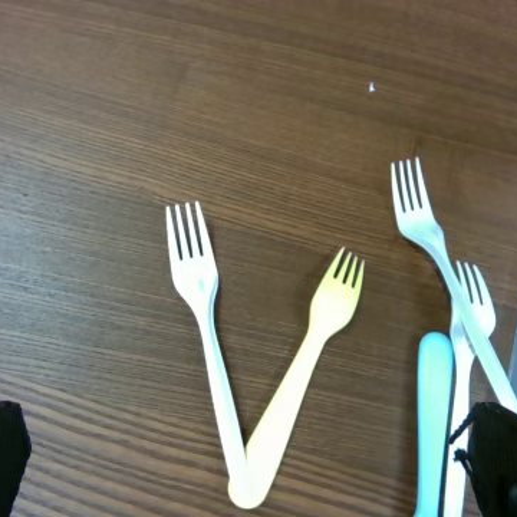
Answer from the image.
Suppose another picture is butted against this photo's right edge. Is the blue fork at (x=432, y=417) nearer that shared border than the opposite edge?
yes

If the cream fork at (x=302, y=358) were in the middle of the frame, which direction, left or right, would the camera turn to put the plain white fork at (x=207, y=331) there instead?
left

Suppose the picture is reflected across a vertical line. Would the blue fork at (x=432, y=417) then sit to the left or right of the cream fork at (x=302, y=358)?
left

